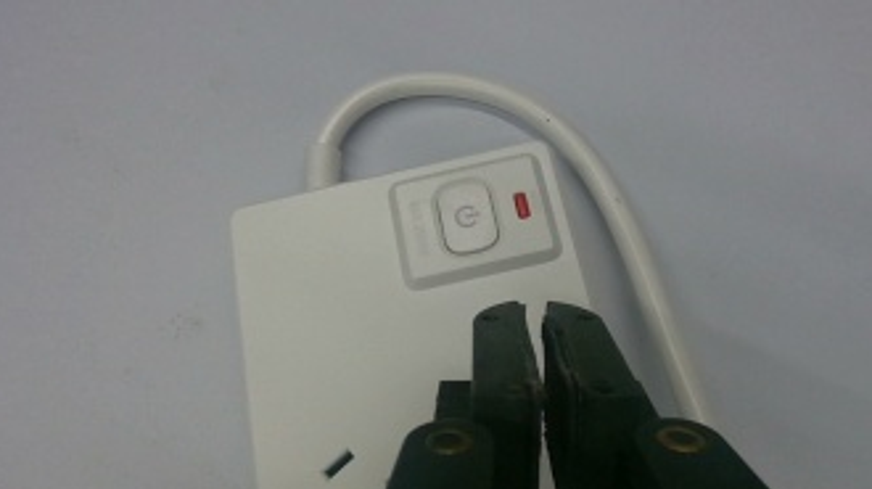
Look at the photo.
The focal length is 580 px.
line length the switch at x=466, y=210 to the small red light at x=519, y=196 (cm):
1.3
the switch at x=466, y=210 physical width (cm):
1.3
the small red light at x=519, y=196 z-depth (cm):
14.0
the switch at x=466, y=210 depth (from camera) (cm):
14.0
